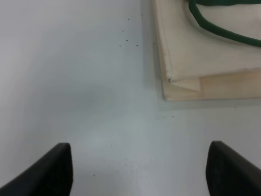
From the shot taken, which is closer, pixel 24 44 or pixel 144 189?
pixel 144 189

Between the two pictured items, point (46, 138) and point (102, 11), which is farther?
point (102, 11)

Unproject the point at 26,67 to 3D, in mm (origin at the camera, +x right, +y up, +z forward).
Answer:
(-195, 55, 467)

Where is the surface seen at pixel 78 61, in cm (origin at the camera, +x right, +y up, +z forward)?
(-9.7, 6.8, 47.4)

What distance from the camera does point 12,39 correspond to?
0.51 m

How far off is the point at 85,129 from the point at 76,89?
81 millimetres

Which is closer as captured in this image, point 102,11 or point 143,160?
point 143,160

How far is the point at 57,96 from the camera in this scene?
432mm

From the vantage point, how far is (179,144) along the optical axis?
379 mm

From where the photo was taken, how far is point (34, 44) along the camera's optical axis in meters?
0.50

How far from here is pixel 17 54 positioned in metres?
0.48

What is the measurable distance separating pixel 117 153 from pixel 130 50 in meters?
0.20

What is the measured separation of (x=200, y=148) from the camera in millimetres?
376

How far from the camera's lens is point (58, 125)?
40.4 cm

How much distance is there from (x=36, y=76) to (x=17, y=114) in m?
0.08

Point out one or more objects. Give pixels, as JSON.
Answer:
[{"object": "white linen bag", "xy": [196, 61]}]

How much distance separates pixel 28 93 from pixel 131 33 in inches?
8.85

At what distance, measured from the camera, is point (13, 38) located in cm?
50.8
